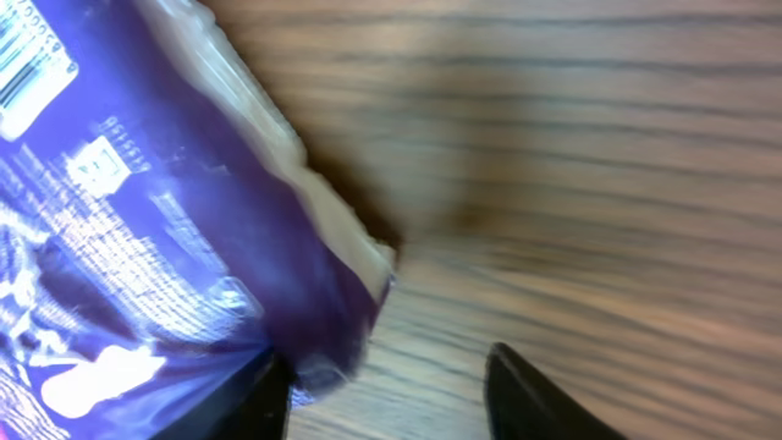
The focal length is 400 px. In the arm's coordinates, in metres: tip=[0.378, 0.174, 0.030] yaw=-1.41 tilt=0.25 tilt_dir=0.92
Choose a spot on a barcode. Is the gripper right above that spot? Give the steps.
Barcode: pixel (39, 69)
Where the gripper would land: (406, 298)
Gap right in the image ≈ -0.087 m
Gap up in the image ≈ 0.069 m
Image right, in the arm's axes = (cos(yaw), sin(yaw)) = (cos(-1.41), sin(-1.41)) = (0.160, -0.987)
Image up, in the arm's axes = (-sin(yaw), cos(yaw)) = (0.987, 0.160)
Move = gap right × image right + gap up × image up = -0.087 × (0.160, -0.987) + 0.069 × (0.987, 0.160) = (0.054, 0.097) m
Target = tip + move = (0.378, 0.174) + (0.054, 0.097) = (0.432, 0.271) m
Distance to move = √(0.054² + 0.097²) = 0.111 m
Lined up (within 0.02 m)? 0.111 ≥ 0.02, so no
